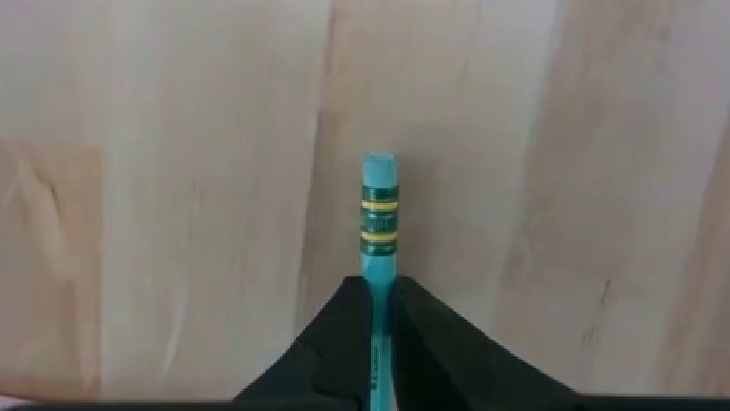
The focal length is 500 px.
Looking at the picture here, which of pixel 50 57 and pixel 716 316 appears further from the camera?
pixel 716 316

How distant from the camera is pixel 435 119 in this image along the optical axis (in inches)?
4.86

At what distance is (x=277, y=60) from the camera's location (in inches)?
4.56

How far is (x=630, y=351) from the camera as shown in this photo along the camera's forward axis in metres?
0.147

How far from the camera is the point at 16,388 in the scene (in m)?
0.125

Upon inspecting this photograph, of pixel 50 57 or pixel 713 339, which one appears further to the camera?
pixel 713 339

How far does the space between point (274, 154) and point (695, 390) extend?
0.464 ft

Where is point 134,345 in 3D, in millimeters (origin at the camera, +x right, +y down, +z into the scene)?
(-61, 37, 127)

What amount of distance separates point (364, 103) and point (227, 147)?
0.114 feet

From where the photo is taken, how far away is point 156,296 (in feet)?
0.410

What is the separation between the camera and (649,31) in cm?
12.3

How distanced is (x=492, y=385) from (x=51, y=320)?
114 millimetres

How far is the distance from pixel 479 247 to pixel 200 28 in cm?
8.7

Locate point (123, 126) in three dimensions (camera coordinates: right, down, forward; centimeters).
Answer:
(-5.7, -1.9, 11.4)

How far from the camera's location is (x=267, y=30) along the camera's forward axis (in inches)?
4.49

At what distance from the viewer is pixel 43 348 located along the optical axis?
123mm

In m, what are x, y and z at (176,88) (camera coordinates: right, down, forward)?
(-0.044, -0.027, 0.114)

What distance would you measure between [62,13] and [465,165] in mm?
100

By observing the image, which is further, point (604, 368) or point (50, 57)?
point (604, 368)

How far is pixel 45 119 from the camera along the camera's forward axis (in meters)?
0.111

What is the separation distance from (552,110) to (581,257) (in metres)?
0.041
